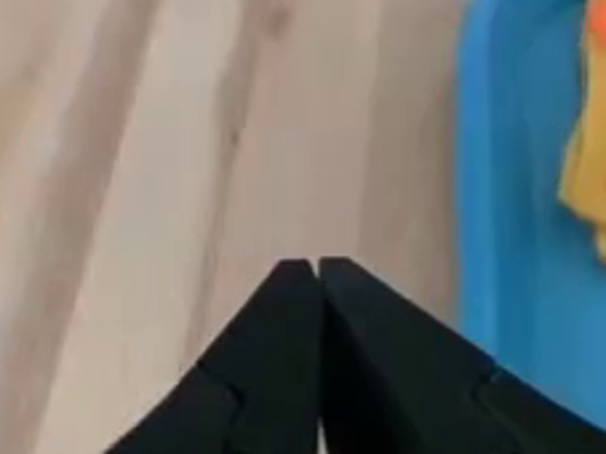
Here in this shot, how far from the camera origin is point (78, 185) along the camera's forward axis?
0.316m

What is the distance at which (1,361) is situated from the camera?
285mm

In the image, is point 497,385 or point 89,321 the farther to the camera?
point 89,321

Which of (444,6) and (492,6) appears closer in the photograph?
(492,6)

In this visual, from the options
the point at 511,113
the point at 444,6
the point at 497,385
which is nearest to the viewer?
the point at 497,385

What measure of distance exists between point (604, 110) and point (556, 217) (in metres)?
0.041

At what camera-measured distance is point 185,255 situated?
294 millimetres

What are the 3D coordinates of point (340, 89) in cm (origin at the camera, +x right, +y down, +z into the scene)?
(1.3, -5.1, 31.8)

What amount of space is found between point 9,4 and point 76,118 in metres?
0.083

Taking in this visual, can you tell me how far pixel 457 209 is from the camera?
0.872 ft

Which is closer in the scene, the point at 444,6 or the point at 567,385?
the point at 567,385

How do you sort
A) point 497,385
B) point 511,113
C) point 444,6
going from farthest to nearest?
point 444,6, point 511,113, point 497,385

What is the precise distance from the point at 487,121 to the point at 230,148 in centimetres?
9.3

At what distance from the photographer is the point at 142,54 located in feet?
1.127

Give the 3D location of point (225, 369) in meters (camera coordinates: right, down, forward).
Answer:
(-0.007, 0.012, 0.074)

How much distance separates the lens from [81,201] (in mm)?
313

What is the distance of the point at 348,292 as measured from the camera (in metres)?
0.094

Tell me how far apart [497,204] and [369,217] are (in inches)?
1.76

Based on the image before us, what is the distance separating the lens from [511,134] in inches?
11.12

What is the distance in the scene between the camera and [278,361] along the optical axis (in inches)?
3.02

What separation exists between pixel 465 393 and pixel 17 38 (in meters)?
0.335

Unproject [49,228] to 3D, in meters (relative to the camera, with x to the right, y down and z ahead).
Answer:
(-0.093, 0.000, 0.309)

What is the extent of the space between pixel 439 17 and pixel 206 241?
123 millimetres
